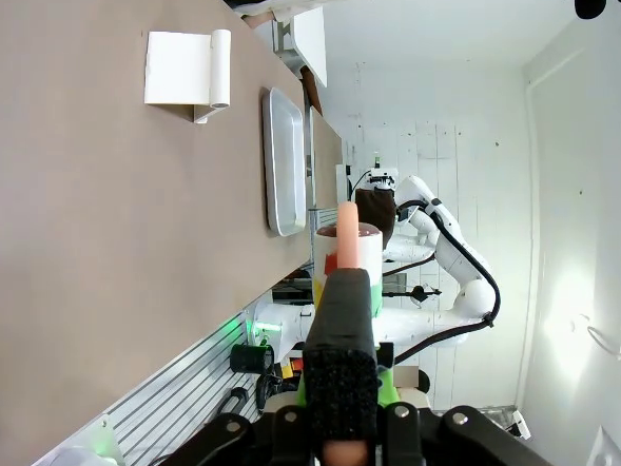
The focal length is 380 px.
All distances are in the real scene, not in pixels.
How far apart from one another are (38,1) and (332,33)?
3.296 metres

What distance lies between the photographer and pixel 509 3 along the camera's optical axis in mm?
2173

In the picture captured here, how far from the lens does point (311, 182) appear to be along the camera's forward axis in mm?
2164

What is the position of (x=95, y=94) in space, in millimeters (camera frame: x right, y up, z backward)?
(-227, 148, -342)

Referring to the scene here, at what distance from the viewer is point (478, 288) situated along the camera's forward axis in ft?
3.314

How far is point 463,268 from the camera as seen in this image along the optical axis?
1.069 metres

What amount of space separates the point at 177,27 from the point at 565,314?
11.076 ft

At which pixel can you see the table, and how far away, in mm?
[74,250], 321 mm

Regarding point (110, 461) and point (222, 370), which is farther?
point (222, 370)

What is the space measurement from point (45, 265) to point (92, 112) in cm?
16.5

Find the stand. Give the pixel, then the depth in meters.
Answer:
(179,69), 0.444 meters

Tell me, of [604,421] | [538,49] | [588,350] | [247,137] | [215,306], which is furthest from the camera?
[538,49]

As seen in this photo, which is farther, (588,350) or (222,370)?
(588,350)

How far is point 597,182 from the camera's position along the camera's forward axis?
2.178 meters

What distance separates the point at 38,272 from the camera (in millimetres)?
275

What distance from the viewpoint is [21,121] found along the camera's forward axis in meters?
0.252

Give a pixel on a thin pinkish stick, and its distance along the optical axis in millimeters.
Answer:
[347,234], 192 millimeters

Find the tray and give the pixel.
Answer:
(279, 160)

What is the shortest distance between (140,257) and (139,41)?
27.2 centimetres

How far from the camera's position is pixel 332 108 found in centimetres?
384.3

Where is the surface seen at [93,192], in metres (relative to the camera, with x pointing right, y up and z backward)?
(-0.224, 0.043, -0.350)
